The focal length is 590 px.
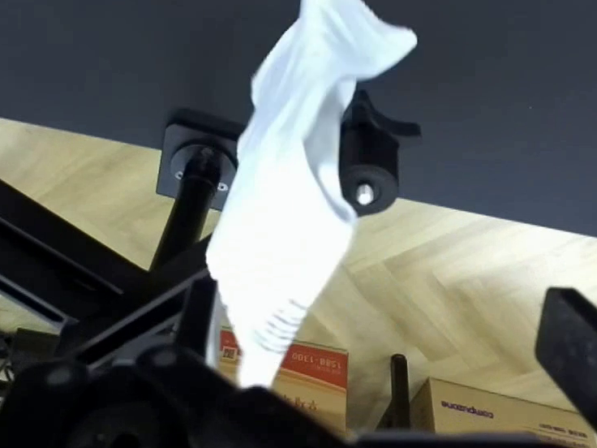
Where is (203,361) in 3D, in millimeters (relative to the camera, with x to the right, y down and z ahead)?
(-19, 27, 115)

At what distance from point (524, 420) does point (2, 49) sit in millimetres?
1926

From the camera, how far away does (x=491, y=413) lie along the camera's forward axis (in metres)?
1.93

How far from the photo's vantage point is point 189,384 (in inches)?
4.16

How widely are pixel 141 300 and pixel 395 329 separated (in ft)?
5.11

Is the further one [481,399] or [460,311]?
[481,399]

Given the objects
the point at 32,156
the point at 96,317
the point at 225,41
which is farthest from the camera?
the point at 32,156

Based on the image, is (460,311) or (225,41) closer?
(225,41)

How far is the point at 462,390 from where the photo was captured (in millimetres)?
1952

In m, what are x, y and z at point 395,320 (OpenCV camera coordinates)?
(0.288, 0.290, 1.789)

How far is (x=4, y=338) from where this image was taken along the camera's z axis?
1.94 metres

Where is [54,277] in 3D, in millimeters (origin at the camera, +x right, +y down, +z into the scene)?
(-147, 32, 353)

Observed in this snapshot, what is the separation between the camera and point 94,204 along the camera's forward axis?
157.8cm

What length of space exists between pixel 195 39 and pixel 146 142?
108 mm

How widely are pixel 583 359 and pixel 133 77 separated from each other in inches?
15.79

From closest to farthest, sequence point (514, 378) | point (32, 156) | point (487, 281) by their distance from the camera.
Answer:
point (32, 156)
point (487, 281)
point (514, 378)

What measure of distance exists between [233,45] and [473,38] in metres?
0.17

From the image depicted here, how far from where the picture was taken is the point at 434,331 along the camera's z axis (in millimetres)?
1801

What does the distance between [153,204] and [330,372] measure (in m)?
0.76

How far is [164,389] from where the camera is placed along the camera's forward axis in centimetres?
10.4

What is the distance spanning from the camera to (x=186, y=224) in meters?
0.45

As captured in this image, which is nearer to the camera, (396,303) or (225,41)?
(225,41)

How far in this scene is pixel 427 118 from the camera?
0.46 metres
